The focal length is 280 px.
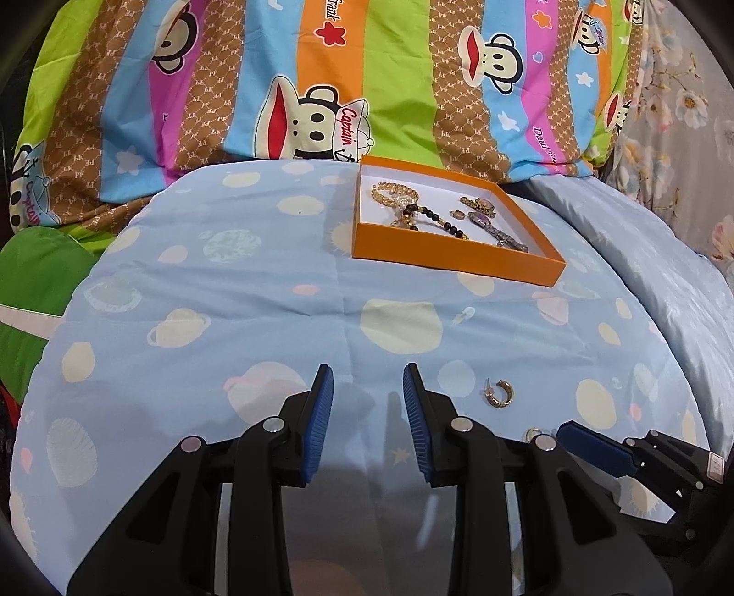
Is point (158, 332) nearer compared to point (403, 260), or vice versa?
point (158, 332)

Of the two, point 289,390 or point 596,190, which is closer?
point 289,390

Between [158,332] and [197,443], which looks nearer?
[197,443]

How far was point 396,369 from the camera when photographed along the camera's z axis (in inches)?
6.24

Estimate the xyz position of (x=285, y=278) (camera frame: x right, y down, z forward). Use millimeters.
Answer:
(-59, -14, 199)

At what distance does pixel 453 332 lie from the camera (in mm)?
183

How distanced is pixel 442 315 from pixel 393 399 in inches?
2.89

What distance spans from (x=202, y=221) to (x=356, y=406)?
23.0cm

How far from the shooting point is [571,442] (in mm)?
115

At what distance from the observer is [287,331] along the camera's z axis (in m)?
0.167

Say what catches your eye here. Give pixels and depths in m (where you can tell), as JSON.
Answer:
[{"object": "striped monkey-print quilt", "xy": [321, 83], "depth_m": 0.398}, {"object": "pale blue pillow", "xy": [665, 275]}, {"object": "watch", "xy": [501, 236], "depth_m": 0.292}, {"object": "gold hoop earring", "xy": [500, 394]}, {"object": "black bead bracelet", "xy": [433, 216]}, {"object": "gold chain", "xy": [395, 193]}]

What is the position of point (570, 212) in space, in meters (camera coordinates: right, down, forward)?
(0.371, -0.156, 0.399)

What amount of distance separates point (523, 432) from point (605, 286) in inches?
11.08

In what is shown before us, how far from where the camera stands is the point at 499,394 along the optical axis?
15.2cm

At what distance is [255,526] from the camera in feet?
0.135

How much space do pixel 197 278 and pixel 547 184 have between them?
59.9cm

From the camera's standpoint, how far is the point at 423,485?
11.2cm

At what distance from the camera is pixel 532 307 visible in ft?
0.707
